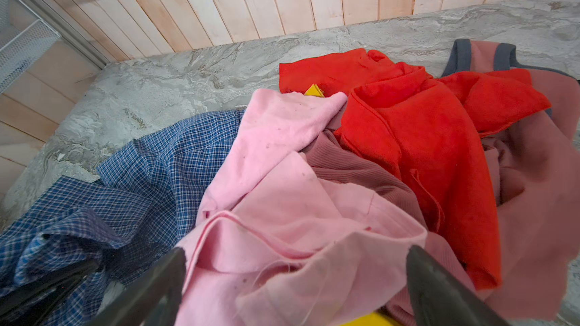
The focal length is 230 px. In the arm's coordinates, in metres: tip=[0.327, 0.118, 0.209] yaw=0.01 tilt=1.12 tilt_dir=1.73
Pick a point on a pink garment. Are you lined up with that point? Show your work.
Pink garment: pixel (284, 120)
Where the gripper would land if lowered straight down: (344, 287)
Error right in the image: about -0.037 m
Error up in the image: about 0.144 m
Image right, in the arm's axes = (cos(yaw), sin(yaw)) = (cos(0.01), sin(0.01)) = (1.000, 0.010)
Image up, in the arm's axes = (-sin(yaw), cos(yaw)) = (-0.010, 1.000)
Move = error right * image right + error up * image up = -0.037 * (1.000, 0.010) + 0.144 * (-0.010, 1.000) = (-0.038, 0.144) m
Goal = tip + move = (0.327, 0.118) + (-0.038, 0.144) = (0.289, 0.262) m
Distance to move = sqrt((-0.038)^2 + 0.144^2) = 0.149 m
Lined up (within 0.02 m)? 0.149 >= 0.02, so no
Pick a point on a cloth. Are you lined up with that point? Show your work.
Cloth: pixel (167, 179)
Where the gripper would land if lowered straight down: (344, 287)
Error right in the image: about -0.204 m
Error up in the image: about 0.111 m
Image right, in the arm's axes = (cos(yaw), sin(yaw)) = (cos(0.01), sin(0.01)) = (1.000, 0.010)
Image up, in the arm's axes = (-sin(yaw), cos(yaw)) = (-0.010, 1.000)
Move = error right * image right + error up * image up = -0.204 * (1.000, 0.010) + 0.111 * (-0.010, 1.000) = (-0.205, 0.109) m
Goal = tip + move = (0.327, 0.118) + (-0.205, 0.109) = (0.122, 0.227) m
Distance to move = sqrt((-0.205)^2 + 0.109^2) = 0.232 m
Lined up (within 0.02 m)? 0.232 >= 0.02, so no
